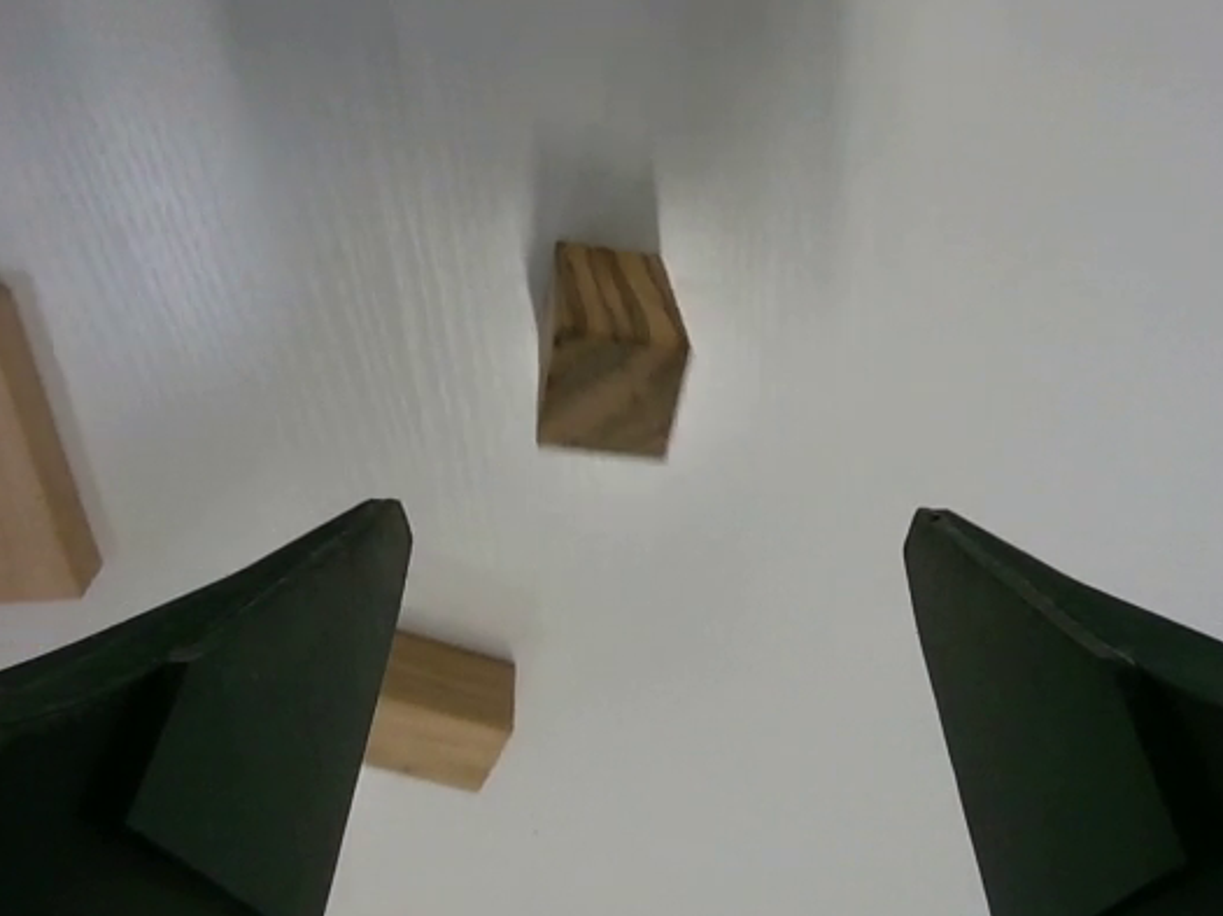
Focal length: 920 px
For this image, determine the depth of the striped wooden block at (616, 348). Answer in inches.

7.7 in.

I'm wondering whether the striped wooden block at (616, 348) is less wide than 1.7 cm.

Nope.

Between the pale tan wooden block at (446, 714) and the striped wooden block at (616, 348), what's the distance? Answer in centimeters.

14.7 cm.

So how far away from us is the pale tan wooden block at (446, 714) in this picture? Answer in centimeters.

27.8 cm.

